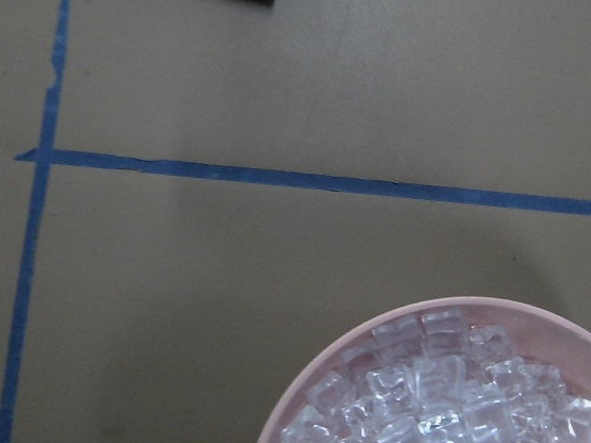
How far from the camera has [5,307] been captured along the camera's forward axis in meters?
0.312

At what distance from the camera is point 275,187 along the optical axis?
31.2 cm

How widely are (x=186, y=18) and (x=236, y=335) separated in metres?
0.204

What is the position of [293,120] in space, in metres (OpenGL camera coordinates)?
(-0.001, 0.064, -0.314)

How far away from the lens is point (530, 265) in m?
0.306

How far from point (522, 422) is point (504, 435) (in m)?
0.012

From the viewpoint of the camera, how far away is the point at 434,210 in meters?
0.309

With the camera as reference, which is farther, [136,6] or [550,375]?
[136,6]

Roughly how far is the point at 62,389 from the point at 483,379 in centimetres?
24.9

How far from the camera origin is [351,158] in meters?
0.312

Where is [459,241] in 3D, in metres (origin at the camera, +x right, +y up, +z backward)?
(0.104, -0.012, -0.308)

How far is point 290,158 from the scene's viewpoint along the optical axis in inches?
12.31

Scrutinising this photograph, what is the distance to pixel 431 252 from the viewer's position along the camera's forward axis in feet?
1.010

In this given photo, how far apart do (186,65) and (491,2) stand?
200mm

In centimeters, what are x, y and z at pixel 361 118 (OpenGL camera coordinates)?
(4.2, 6.6, -31.3)

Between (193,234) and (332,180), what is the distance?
0.094 metres

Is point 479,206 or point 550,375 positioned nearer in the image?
point 550,375

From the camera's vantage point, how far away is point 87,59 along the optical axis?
318 mm

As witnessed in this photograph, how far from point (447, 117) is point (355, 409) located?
18.6cm

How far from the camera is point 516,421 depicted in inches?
9.74
